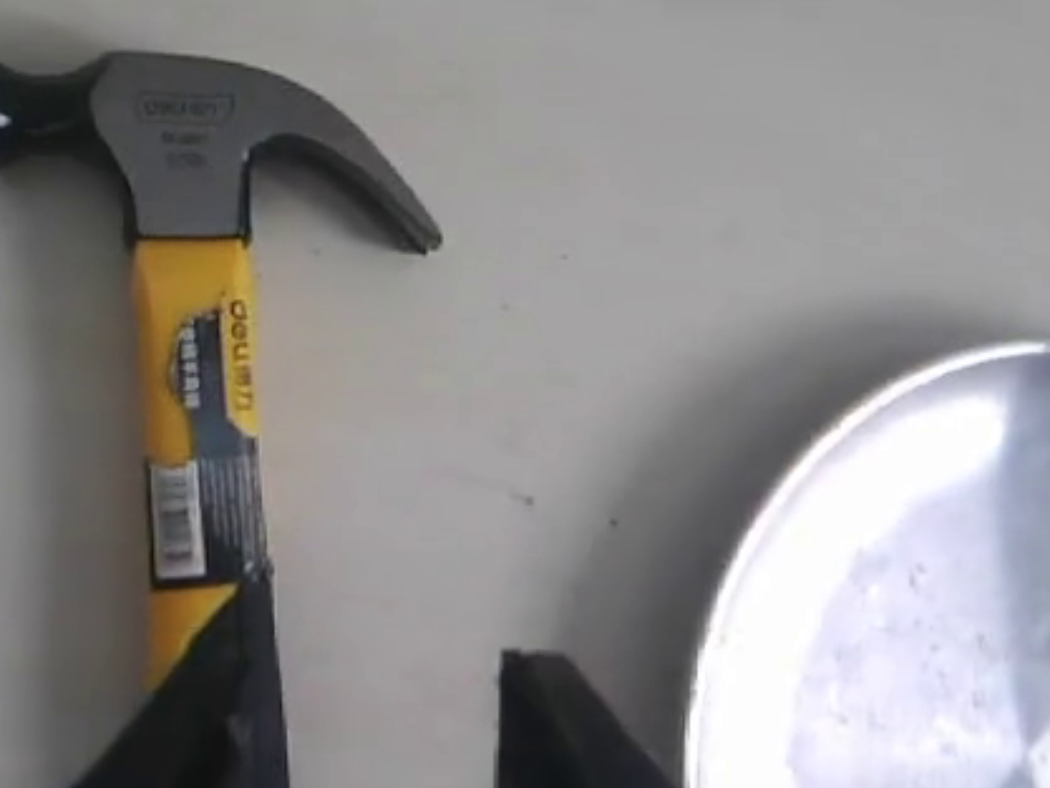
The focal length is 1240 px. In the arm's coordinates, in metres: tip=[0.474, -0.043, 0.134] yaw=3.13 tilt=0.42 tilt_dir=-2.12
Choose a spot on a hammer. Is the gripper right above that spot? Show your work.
Hammer: pixel (180, 127)
Where the gripper would land: (232, 567)
Gap right in the picture ≈ -0.010 m
Gap up in the picture ≈ 0.090 m
Picture right, in the arm's axes = (cos(yaw), sin(yaw)) = (cos(3.13), sin(3.13)) = (-1.000, 0.012)
Picture up, in the arm's axes = (-sin(yaw), cos(yaw)) = (-0.012, -1.000)
Move = gap right * picture right + gap up * picture up = -0.010 * (-1.000, 0.012) + 0.090 * (-0.012, -1.000) = (0.009, -0.090) m
Target = tip + move = (0.474, -0.043) + (0.009, -0.090) = (0.483, -0.133) m
Length of the move = sqrt(0.009^2 + (-0.090)^2) = 0.090 m
Lined up (within 0.02 m)? 0.090 >= 0.02, so no
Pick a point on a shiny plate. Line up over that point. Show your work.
Shiny plate: pixel (935, 731)
Where the gripper would land: (232, 567)
Gap right in the picture ≈ 0.180 m
Gap up in the picture ≈ -0.047 m
Picture right, in the arm's axes = (cos(yaw), sin(yaw)) = (cos(3.13), sin(3.13)) = (-1.000, 0.012)
Picture up, in the arm's axes = (-sin(yaw), cos(yaw)) = (-0.012, -1.000)
Move = gap right * picture right + gap up * picture up = 0.180 * (-1.000, 0.012) + (-0.047) * (-0.012, -1.000) = (-0.179, 0.049) m
Target = tip + move = (0.474, -0.043) + (-0.179, 0.049) = (0.295, 0.006) m
Length of the move = sqrt((-0.179)^2 + 0.049^2) = 0.186 m
Lined up before the move (within 0.02 m)? 0.186 >= 0.02, so no
